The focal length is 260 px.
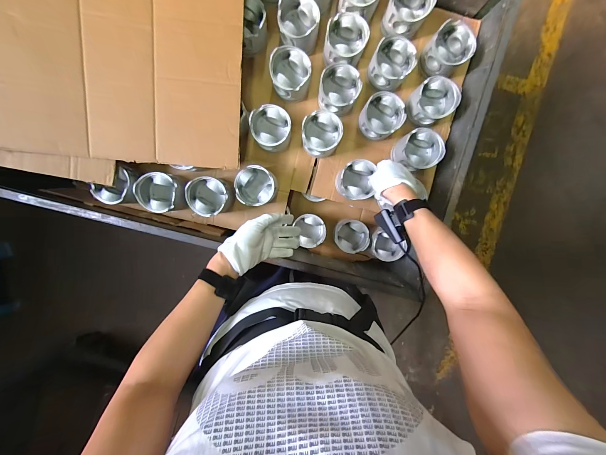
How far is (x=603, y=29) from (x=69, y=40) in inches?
77.74

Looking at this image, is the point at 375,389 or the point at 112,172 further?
the point at 112,172

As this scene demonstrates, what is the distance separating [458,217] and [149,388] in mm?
1367

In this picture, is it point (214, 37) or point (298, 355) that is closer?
point (298, 355)

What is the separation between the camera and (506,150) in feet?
4.009

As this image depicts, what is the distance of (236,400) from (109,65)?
68.6 cm

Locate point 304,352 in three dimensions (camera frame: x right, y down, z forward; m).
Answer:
(0.002, 0.148, 0.302)

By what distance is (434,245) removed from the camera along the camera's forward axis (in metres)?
0.389

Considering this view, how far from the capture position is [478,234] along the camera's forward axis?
4.147 feet

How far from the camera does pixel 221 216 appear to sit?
2.225 ft

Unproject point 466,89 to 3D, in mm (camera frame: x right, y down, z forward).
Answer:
(399, -336, 622)

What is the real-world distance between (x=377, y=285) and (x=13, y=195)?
855 millimetres

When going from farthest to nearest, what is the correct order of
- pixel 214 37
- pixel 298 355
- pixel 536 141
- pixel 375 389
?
pixel 536 141, pixel 214 37, pixel 298 355, pixel 375 389

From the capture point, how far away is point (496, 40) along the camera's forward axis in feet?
1.826

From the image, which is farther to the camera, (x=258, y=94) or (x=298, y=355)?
(x=258, y=94)

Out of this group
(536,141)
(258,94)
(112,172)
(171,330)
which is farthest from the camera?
(536,141)

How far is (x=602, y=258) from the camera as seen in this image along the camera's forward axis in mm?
1345

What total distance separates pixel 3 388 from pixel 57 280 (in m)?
0.473

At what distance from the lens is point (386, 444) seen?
0.178m

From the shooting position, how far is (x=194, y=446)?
18.8 centimetres

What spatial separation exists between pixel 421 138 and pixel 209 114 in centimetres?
48.2

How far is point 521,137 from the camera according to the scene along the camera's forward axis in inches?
47.57

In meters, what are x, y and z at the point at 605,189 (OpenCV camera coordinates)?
(1.553, -0.197, 1.309)
